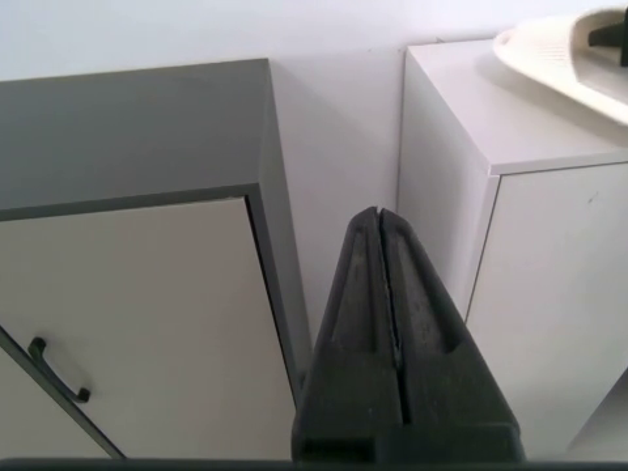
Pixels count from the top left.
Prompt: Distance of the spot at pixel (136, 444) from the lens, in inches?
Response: 23.6 inches

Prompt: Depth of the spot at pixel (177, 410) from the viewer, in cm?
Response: 55.0 centimeters

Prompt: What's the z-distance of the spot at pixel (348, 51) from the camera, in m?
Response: 0.562 meters

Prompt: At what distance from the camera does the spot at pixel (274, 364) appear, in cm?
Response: 50.2 centimeters

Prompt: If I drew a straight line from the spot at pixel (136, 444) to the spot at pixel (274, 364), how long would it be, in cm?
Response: 26.0 centimeters

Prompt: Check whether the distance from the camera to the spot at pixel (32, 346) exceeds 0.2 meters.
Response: yes

